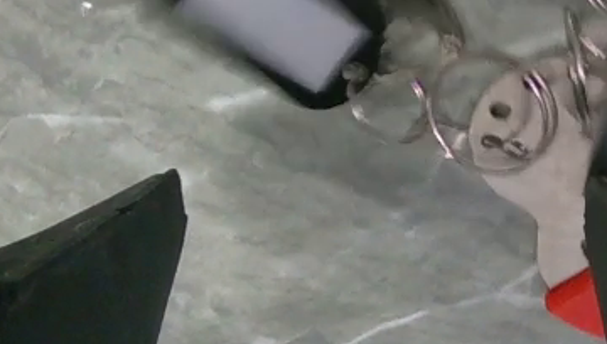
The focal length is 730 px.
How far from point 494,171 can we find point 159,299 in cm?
7.1

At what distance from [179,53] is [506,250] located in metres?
0.085

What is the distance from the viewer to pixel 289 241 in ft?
0.612

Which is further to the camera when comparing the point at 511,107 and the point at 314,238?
the point at 314,238

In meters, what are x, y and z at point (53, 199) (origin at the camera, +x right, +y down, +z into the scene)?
(-0.063, 0.007, 0.200)

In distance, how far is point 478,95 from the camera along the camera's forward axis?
5.52 inches

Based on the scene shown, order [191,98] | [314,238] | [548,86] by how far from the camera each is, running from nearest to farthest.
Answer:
[548,86], [191,98], [314,238]

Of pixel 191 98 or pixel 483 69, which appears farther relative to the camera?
pixel 191 98

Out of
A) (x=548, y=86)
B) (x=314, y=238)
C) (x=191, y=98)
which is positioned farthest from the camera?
(x=314, y=238)

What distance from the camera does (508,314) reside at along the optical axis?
18.4cm

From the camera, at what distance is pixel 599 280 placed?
13.3cm

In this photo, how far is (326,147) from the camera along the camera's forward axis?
6.34 inches

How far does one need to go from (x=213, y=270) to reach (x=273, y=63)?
74 mm

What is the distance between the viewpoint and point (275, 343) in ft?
0.722

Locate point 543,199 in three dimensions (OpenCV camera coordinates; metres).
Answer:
(0.052, 0.006, 0.154)

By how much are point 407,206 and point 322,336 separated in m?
0.061

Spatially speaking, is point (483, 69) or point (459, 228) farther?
point (459, 228)

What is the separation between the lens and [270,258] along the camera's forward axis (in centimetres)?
19.4

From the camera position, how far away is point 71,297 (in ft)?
0.360

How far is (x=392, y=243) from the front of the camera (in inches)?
6.98

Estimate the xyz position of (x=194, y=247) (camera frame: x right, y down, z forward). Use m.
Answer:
(-0.027, 0.019, 0.198)

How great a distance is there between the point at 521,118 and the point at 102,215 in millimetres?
79

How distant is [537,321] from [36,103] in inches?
5.16
